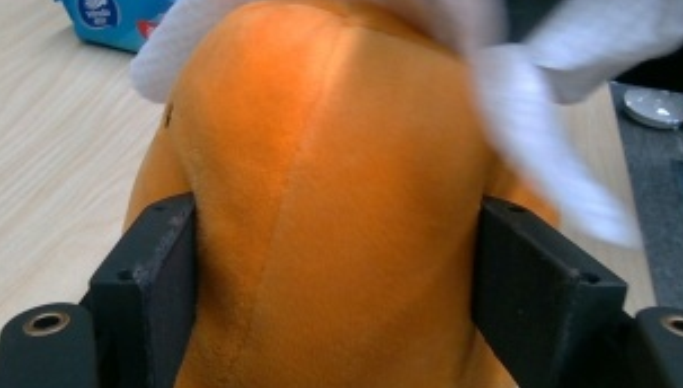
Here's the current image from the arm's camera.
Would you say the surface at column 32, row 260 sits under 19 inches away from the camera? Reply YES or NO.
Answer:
YES
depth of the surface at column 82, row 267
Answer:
8.0 inches
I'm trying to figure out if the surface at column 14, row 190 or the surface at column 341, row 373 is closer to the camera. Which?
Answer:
the surface at column 341, row 373
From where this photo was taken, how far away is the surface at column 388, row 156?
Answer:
3.3 inches
